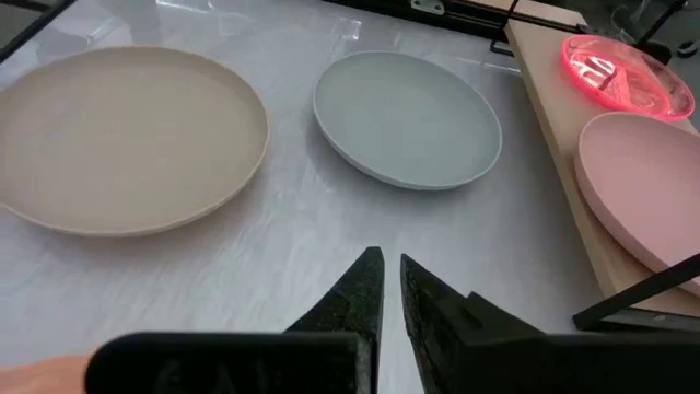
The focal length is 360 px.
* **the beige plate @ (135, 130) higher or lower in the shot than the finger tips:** higher
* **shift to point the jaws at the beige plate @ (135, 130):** left 8 inches, up 0 inches
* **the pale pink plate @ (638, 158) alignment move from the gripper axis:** right 10 inches, down 1 inch
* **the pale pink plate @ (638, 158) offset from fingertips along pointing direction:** 9 inches
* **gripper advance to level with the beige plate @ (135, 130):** 8 inches
